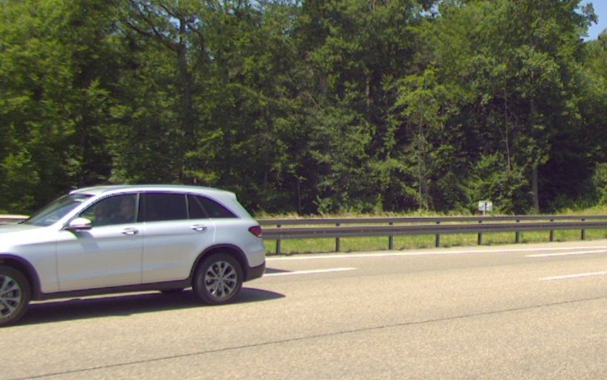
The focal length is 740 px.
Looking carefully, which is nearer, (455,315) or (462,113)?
(455,315)

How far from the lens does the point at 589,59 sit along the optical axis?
227 ft

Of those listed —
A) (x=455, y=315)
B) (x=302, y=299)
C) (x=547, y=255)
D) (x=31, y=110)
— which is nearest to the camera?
(x=455, y=315)

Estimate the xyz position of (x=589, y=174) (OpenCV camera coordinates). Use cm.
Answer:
(2450, -129, 6085)

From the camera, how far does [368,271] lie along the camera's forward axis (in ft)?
48.5

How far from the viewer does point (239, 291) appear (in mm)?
10774

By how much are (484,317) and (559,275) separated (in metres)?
5.62

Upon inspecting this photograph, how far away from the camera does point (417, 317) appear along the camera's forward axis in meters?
9.10

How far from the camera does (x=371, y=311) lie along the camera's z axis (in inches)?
376

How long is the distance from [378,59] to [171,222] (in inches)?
2072

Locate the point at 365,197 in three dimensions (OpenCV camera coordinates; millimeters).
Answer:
(4565, 491, 53178)

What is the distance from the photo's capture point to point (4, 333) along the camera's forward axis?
859 cm

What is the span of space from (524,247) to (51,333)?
657 inches

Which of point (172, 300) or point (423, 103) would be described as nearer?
point (172, 300)

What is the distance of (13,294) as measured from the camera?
29.8 ft

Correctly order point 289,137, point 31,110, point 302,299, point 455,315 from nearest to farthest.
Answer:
point 455,315
point 302,299
point 289,137
point 31,110

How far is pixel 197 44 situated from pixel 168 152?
8.43 m

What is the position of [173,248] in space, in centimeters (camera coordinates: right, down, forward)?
(-173, 76, 1022)

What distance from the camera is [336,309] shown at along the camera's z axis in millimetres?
9925

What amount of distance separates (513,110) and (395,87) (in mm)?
11283

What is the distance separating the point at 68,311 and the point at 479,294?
19.4ft

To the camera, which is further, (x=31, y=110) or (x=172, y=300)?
(x=31, y=110)

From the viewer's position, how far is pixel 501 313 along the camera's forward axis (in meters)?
9.34
